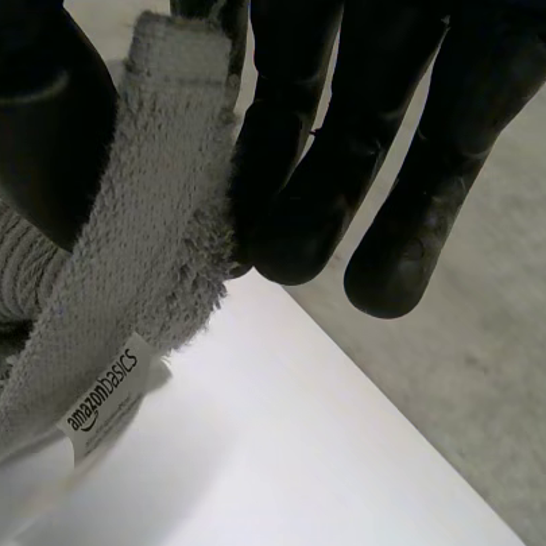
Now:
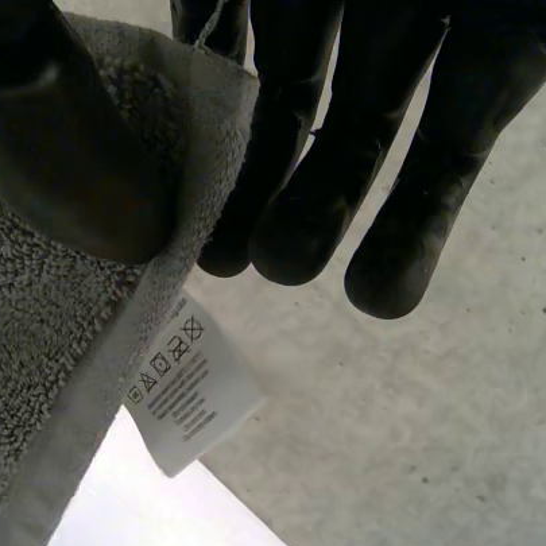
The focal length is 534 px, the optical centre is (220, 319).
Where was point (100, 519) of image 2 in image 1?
[335, 466]
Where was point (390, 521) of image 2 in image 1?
out of view
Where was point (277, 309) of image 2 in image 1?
[526, 239]
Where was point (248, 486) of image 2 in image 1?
[463, 449]
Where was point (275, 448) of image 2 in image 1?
[504, 407]
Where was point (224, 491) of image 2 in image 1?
[434, 452]
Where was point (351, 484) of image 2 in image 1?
out of view
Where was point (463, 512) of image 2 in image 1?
out of view
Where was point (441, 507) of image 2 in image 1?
out of view
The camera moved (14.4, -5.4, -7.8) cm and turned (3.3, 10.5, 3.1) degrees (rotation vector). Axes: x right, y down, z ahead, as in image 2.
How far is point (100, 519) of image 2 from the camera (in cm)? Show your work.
In image 1: (335, 466)
Lens distortion: small
Without the rotation = (335, 466) rotated by (-3.3, -10.5, -3.1) degrees = (245, 492)
Shift in x = 245 - 100 = 145 px
Pixels from centre = 245 - 220 = 25 px
Depth = (focal length * move right - pixels from centre * move ahead) / shift = (534 * 14.4 - 25 * (-7.8)) / 145 = (7689.6 - (-195)) / 145 = 7884.6 / 145 = 54.4 cm
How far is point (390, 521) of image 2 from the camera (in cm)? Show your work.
In image 1: out of view, so can't triangulate
Estimated depth: about 72.2 cm
